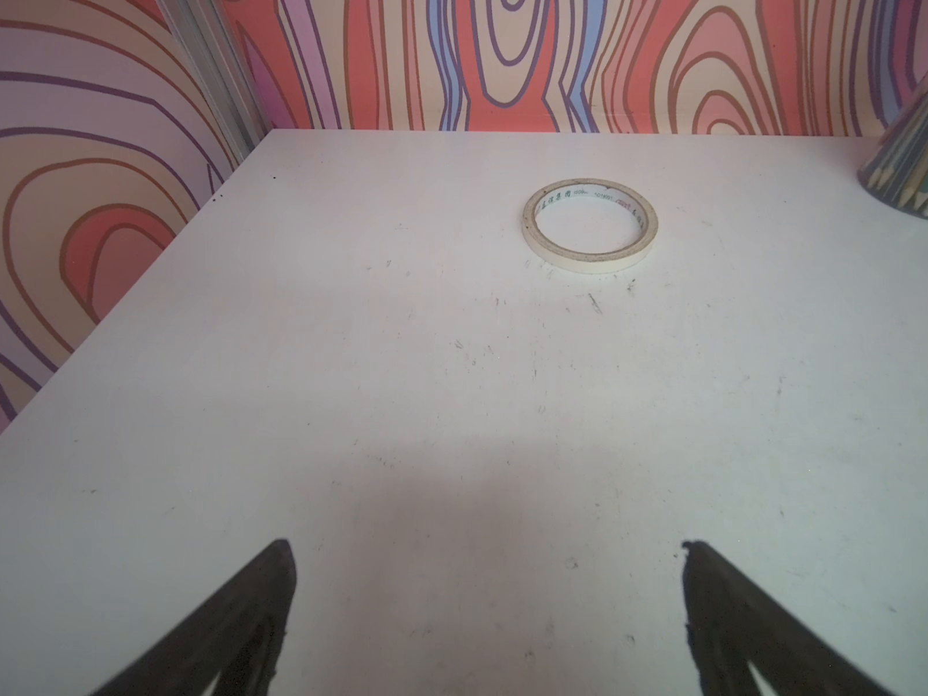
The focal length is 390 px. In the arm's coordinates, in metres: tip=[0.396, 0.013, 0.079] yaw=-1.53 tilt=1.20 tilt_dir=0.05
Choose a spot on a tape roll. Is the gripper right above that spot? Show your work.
Tape roll: pixel (590, 225)
Spot straight below the gripper: (486, 613)
Error right in the picture ≈ 0.076 m
Error up in the picture ≈ 0.217 m
Picture right, in the arm's axes = (cos(yaw), sin(yaw)) = (cos(-1.53), sin(-1.53)) = (0.041, -0.999)
Picture up, in the arm's axes = (-sin(yaw), cos(yaw)) = (0.999, 0.041)
Move = error right × picture right + error up × picture up = 0.076 × (0.041, -0.999) + 0.217 × (0.999, 0.041) = (0.220, -0.067) m
Target = tip + move = (0.396, 0.013) + (0.220, -0.067) = (0.616, -0.054) m
Length of the move = √(0.220² + (-0.067)²) = 0.230 m
Lined up (within 0.02 m)? 0.230 ≥ 0.02, so no
